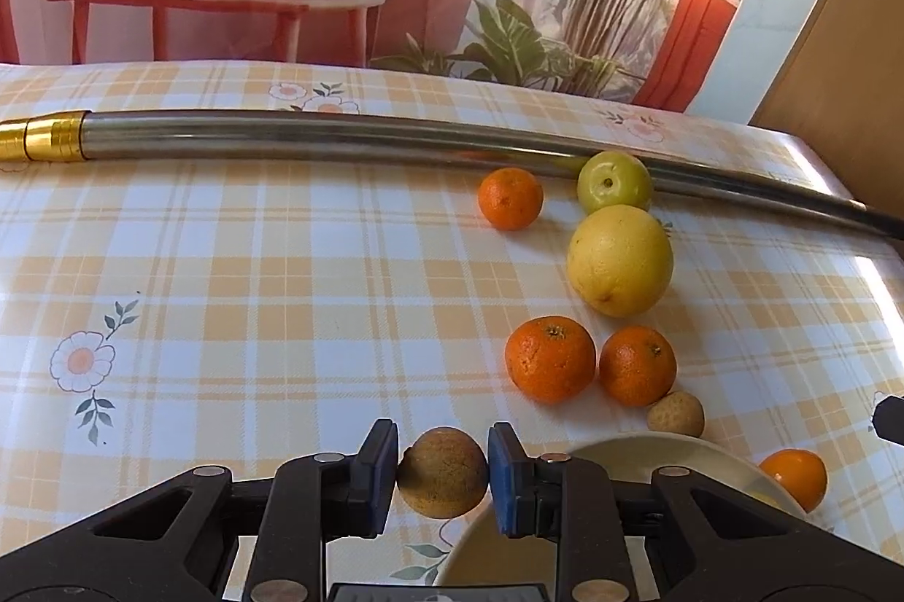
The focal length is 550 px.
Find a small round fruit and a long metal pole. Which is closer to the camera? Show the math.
Small round fruit: pixel (443, 470), depth ≈ 12.9 cm
Long metal pole: pixel (341, 135), depth ≈ 29.8 cm
Depths: 12.9 < 29.8
Closer: small round fruit
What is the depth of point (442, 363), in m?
0.240
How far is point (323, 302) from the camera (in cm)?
24.7
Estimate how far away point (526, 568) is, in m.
0.178
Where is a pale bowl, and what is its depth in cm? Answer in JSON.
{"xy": [633, 452], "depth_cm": 20.3}
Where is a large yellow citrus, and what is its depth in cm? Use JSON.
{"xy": [621, 259], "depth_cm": 24.7}
